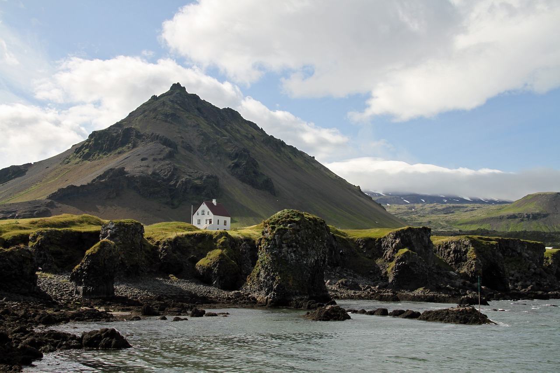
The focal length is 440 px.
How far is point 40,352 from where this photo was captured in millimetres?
27250

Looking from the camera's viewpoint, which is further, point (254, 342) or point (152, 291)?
point (152, 291)

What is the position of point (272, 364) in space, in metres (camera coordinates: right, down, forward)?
(-0.50, 11.57, 28.52)

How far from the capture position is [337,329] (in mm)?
43719

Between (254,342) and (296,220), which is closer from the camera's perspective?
(254,342)

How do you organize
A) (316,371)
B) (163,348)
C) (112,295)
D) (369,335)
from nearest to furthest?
(316,371), (163,348), (369,335), (112,295)

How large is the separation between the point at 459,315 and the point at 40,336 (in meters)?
41.9

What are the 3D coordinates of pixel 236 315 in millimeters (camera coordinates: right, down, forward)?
(-5129, 15308, 52219)

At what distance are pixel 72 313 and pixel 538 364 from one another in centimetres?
4073

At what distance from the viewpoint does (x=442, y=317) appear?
50.8 m

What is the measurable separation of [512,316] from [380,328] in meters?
23.2

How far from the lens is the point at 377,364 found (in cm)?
2938

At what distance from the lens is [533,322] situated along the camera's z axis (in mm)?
52656

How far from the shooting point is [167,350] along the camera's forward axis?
104 ft

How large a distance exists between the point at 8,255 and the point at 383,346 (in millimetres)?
41937

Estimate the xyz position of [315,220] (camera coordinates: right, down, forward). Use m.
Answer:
(5.61, 5.37, 69.06)

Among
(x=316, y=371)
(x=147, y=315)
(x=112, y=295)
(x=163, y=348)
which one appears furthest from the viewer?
(x=112, y=295)

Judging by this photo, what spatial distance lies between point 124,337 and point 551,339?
127 feet

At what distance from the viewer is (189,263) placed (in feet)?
256

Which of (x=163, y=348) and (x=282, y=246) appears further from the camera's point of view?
(x=282, y=246)

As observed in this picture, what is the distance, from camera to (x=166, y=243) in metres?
79.6

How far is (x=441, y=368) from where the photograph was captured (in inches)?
1127

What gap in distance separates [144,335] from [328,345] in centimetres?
1548
